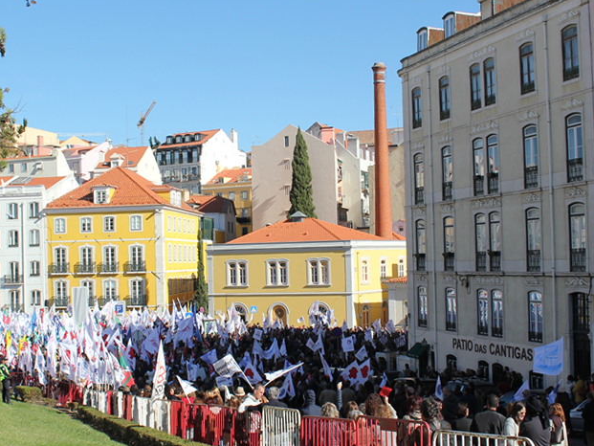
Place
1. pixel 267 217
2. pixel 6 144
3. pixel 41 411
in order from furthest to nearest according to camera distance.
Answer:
pixel 267 217 > pixel 41 411 > pixel 6 144

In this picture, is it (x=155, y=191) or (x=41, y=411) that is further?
(x=155, y=191)

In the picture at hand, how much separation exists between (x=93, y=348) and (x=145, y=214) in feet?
123

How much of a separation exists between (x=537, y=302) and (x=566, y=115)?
6776mm

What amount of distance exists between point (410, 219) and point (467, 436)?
26.4 metres

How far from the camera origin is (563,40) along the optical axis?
2574 centimetres

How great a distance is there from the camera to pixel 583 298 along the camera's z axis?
25.1m

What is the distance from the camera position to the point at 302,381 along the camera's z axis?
19.9 meters

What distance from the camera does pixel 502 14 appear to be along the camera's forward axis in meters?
28.3

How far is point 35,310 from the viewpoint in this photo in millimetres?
39314

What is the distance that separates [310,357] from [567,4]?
50.1 feet

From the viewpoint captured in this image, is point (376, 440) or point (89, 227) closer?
point (376, 440)

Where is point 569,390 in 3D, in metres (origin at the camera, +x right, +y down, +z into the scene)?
(8.45, 5.17, 22.92)

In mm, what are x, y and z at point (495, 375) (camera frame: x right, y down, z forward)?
(7326, 5643, 27428)

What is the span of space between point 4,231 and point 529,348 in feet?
160

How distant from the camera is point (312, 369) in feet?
73.0

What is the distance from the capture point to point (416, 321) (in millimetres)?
34420

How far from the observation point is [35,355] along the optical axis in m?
28.1

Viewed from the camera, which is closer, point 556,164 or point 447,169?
point 556,164

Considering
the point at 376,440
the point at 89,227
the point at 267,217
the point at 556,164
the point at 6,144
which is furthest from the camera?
the point at 267,217

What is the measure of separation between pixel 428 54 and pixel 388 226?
28.0 metres

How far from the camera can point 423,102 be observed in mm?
33450

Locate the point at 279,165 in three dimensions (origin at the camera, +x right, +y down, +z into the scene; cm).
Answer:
(-174, -590, 7668)
